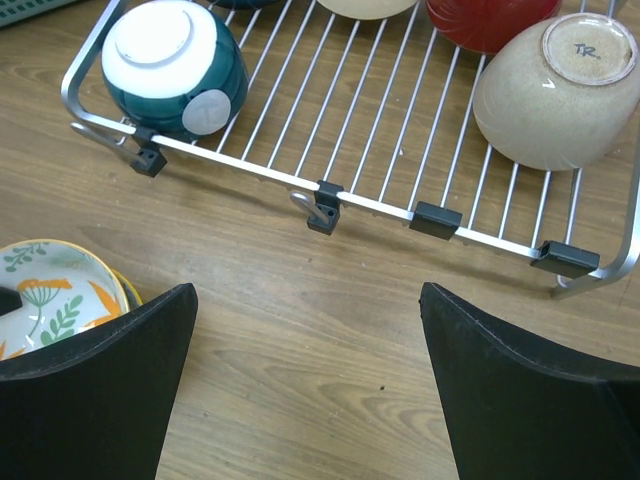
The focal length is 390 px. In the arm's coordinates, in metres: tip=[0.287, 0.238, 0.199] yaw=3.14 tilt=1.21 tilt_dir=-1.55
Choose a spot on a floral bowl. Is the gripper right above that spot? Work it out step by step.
Floral bowl: pixel (72, 294)
Where the gripper would land: (333, 340)
Error right in the picture ≈ -0.192 m
Error up in the picture ≈ 0.032 m
Picture right, in the arm's axes = (cos(yaw), sin(yaw)) = (cos(3.14), sin(3.14)) = (-1.000, 0.002)
Picture up, in the arm's axes = (-sin(yaw), cos(yaw)) = (-0.002, -1.000)
Move = error right × picture right + error up × picture up = -0.192 × (-1.000, 0.002) + 0.032 × (-0.002, -1.000) = (0.192, -0.032) m
Goal = tip + move = (0.287, 0.238) + (0.192, -0.032) = (0.479, 0.206) m
Length of the move = √(0.192² + (-0.032)²) = 0.195 m
Lined up (within 0.02 m)? 0.195 ≥ 0.02, so no
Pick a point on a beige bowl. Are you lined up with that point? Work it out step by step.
Beige bowl: pixel (556, 97)
Where the gripper would land: (333, 340)
Error right in the picture ≈ 0.159 m
Error up in the picture ≈ 0.145 m
Picture right, in the arm's axes = (cos(yaw), sin(yaw)) = (cos(3.14), sin(3.14)) = (-1.000, 0.002)
Picture up, in the arm's axes = (-sin(yaw), cos(yaw)) = (-0.002, -1.000)
Move = error right × picture right + error up × picture up = 0.159 × (-1.000, 0.002) + 0.145 × (-0.002, -1.000) = (-0.159, -0.145) m
Goal = tip + move = (0.287, 0.238) + (-0.159, -0.145) = (0.128, 0.093) m
Length of the move = √((-0.159)² + (-0.145)²) = 0.215 m
Lined up (within 0.02 m)? 0.215 ≥ 0.02, so no
